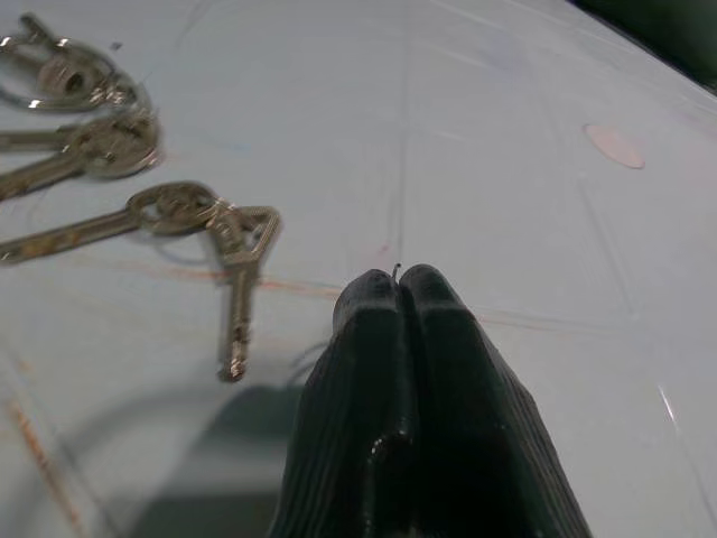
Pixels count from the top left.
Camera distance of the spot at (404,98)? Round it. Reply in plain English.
The depth is 23 cm.
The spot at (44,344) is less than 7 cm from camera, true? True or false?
false
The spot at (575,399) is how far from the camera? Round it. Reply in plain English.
Estimated at 14 cm.
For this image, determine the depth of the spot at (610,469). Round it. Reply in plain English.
Its depth is about 13 cm.
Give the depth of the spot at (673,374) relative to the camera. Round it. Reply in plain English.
Looks like 17 cm.
